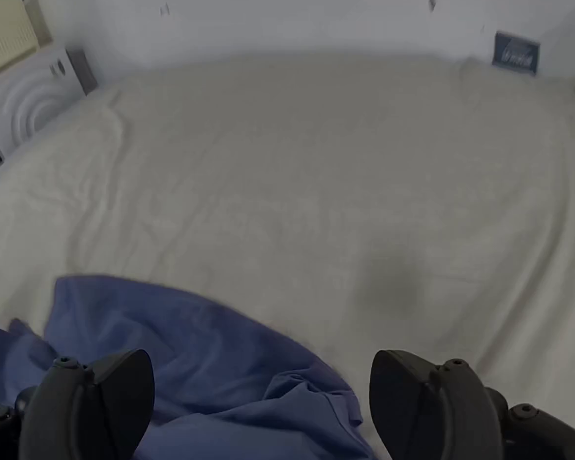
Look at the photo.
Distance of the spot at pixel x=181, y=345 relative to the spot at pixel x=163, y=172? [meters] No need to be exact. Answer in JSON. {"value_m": 0.26}
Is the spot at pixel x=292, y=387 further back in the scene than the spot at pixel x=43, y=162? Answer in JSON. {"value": false}
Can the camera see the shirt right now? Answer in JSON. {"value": true}
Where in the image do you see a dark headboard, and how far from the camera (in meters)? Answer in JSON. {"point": null, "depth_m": null}
